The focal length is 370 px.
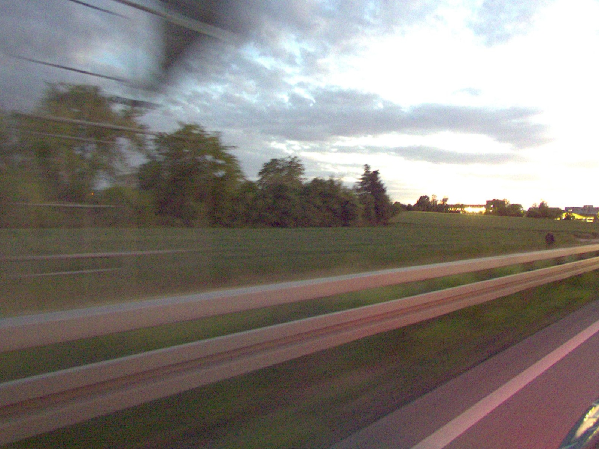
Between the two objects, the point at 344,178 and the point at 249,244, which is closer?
the point at 249,244

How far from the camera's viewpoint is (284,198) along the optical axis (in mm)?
43914

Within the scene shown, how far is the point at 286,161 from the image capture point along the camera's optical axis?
2702 inches

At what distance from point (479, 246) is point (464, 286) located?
17954 mm

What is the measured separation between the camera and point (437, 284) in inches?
349

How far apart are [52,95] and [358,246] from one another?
1800cm

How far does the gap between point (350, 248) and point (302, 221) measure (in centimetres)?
2610

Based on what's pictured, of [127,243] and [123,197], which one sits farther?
[123,197]

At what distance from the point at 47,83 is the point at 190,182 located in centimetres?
3587

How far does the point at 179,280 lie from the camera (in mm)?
11814

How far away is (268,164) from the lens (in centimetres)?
6586

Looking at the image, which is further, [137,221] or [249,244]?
[137,221]

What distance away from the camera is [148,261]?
1261 cm

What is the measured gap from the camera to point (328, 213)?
48740 mm

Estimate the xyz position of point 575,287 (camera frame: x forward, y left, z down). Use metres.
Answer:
(8.83, -6.62, 1.45)

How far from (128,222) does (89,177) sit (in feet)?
26.2

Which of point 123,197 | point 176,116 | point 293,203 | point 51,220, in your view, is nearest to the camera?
point 176,116

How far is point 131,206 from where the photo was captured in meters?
32.6

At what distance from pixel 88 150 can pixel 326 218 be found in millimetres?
28224

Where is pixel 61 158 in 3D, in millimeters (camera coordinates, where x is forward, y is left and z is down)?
(34170, 21649, -5756)

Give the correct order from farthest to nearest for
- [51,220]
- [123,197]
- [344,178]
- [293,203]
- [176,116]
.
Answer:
[344,178] > [293,203] > [123,197] > [51,220] > [176,116]

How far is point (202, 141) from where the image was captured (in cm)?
3918

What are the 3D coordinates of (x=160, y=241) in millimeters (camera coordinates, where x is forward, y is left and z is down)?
(19467, 7221, 860)
